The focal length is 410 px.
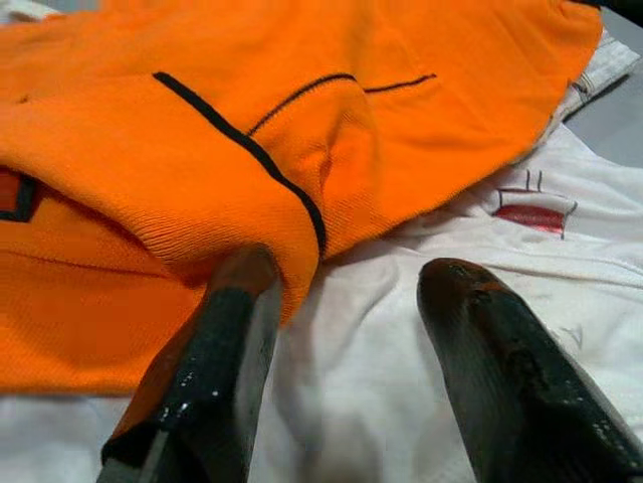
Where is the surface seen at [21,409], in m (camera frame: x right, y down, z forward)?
(-0.078, 0.045, 0.106)

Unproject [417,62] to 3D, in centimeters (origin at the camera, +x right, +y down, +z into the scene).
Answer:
(4.8, -8.7, 20.1)

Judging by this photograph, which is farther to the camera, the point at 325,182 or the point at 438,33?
the point at 438,33

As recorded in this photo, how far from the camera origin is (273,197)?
4.59 inches

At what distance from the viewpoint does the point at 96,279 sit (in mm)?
115

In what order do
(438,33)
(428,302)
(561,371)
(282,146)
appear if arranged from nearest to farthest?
(561,371) < (428,302) < (282,146) < (438,33)

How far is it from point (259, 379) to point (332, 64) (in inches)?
4.99

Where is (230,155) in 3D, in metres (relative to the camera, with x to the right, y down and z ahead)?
(-0.027, -0.025, 0.121)

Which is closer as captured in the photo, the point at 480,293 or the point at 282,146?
the point at 480,293

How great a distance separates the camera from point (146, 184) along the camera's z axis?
103 mm

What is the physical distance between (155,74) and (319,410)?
11.8 centimetres

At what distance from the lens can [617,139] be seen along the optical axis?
252mm

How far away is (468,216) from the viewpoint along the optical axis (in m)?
0.17

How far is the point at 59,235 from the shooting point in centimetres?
11.3

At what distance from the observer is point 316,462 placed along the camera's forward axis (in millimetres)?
105

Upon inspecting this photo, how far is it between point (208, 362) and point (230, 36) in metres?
0.14

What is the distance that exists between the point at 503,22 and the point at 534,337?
0.24m

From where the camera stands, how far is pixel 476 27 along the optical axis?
232mm

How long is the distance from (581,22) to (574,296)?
227mm

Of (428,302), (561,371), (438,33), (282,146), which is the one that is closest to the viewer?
(561,371)

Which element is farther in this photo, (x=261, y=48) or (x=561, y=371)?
(x=261, y=48)

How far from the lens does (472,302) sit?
2.96 inches

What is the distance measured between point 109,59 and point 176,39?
2.5 centimetres
